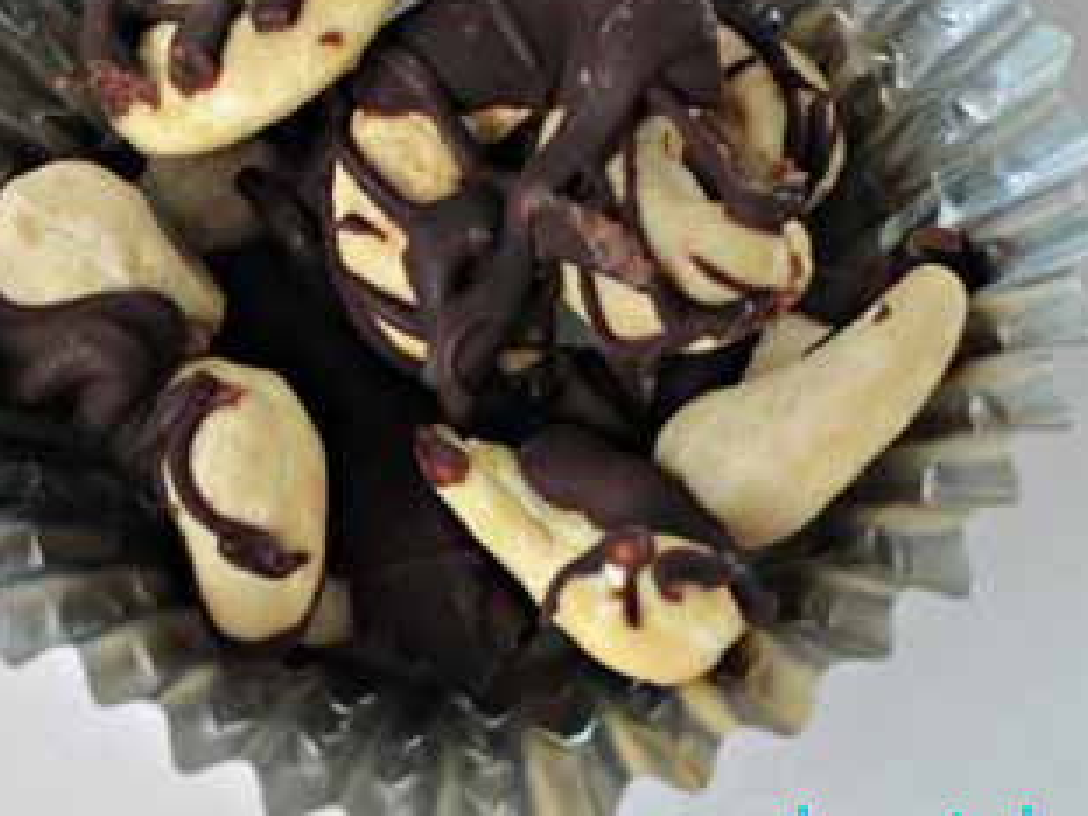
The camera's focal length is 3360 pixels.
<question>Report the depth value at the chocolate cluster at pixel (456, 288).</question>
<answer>0.199 meters</answer>
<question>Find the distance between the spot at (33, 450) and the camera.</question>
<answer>0.208 meters</answer>
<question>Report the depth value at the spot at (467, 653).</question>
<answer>0.204 meters</answer>
